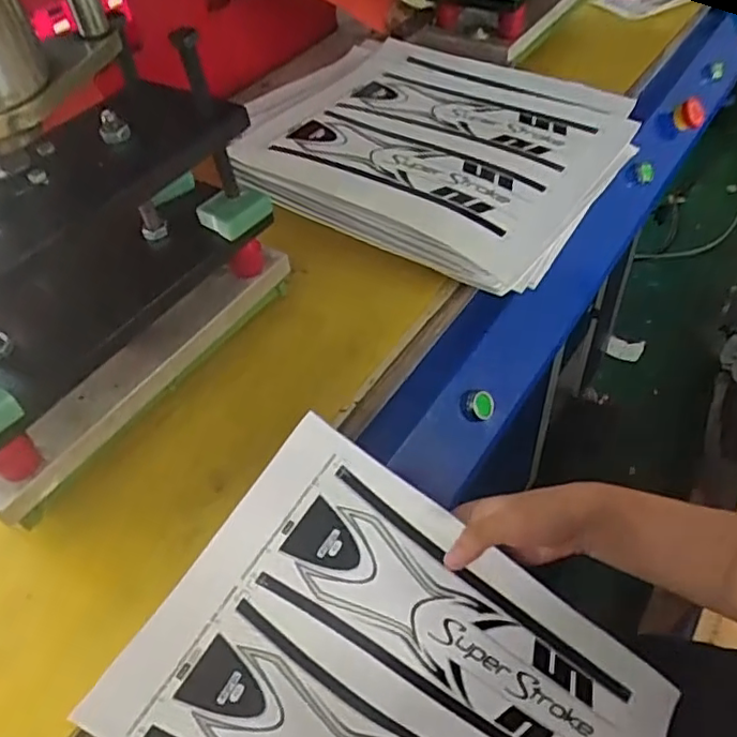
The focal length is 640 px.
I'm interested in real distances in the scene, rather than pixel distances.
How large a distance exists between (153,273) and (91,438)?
0.142 metres

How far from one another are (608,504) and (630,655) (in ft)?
0.395

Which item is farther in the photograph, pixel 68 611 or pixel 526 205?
pixel 526 205

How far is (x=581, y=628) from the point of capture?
0.465 meters

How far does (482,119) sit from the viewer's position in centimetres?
65.9

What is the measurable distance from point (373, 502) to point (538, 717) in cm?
18.7

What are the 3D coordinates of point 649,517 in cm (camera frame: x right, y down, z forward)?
(19.9, 10.6, 45.0)

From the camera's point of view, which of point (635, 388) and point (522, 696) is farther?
point (635, 388)

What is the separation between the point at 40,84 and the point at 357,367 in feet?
1.021

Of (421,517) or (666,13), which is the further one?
(666,13)

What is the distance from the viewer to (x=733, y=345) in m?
1.421

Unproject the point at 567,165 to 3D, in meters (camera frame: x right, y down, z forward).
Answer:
(0.191, -0.195, 0.612)

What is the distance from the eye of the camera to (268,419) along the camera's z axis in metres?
0.513

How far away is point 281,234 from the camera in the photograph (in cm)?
62.7

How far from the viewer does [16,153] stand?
389 mm

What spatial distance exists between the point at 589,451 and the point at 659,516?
3.998 ft

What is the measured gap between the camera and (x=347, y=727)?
406mm

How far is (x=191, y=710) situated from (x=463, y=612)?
0.187m

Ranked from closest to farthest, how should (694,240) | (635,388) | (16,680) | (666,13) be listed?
(16,680) → (666,13) → (635,388) → (694,240)

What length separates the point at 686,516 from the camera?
449 millimetres

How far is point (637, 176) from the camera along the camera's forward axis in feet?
2.510

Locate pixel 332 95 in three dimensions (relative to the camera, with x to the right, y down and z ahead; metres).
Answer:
(-0.041, -0.308, 0.718)

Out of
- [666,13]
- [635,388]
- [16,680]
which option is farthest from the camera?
[635,388]
